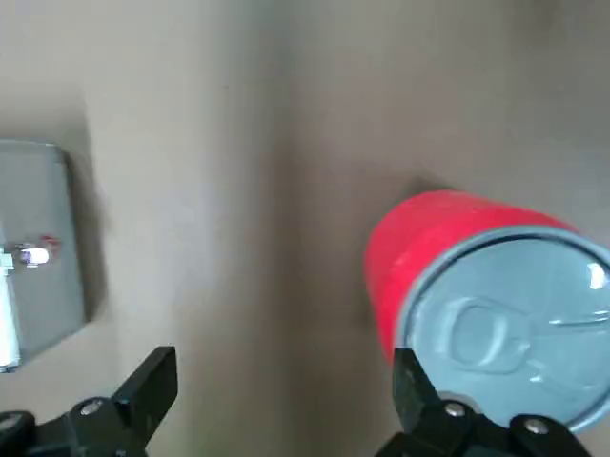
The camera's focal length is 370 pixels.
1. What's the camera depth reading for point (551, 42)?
15.9 inches.
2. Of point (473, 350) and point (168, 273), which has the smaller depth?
Point (473, 350).
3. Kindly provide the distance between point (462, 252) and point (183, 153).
13.9 inches.
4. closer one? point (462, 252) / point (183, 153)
Point (462, 252).
